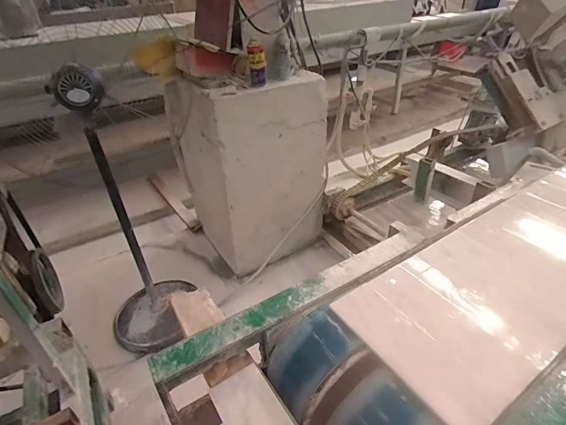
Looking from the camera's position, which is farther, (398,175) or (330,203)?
(398,175)

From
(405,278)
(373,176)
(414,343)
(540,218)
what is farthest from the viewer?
(373,176)

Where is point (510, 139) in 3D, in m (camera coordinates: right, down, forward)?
(0.947, -0.302, 1.435)

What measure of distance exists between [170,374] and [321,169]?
4.132 ft

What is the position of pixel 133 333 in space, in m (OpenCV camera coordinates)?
(-0.647, 0.523, 1.499)

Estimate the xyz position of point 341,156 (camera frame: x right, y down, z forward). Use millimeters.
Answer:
(471, -455, 2783)

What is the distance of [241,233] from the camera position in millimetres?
1637

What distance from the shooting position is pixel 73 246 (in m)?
2.075

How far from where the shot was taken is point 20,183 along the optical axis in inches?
90.39

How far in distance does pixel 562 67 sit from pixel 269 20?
115.5cm

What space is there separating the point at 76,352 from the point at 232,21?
1.243 m

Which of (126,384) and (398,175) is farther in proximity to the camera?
(398,175)

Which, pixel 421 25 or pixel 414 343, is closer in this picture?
pixel 414 343

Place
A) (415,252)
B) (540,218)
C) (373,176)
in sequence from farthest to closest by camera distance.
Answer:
(373,176) → (540,218) → (415,252)

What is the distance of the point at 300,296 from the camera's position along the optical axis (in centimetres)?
75.9

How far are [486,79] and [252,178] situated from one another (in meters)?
1.039

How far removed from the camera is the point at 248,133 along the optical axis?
1.389 meters

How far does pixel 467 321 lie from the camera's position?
0.642 metres

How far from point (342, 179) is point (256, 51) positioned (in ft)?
4.795

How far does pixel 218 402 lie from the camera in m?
0.627

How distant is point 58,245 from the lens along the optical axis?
6.750ft

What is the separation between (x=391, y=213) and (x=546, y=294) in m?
1.531

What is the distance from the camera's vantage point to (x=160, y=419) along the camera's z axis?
122.2 centimetres
